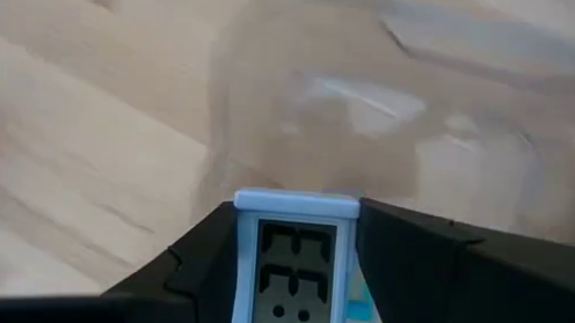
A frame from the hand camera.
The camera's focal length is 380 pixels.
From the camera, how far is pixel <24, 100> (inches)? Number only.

9.4

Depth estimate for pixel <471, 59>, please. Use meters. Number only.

0.211

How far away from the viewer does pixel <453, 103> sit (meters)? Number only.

0.215

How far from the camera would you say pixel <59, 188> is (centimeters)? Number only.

24.4

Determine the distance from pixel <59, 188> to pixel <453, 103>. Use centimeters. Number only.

25.3

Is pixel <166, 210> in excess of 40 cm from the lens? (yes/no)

no

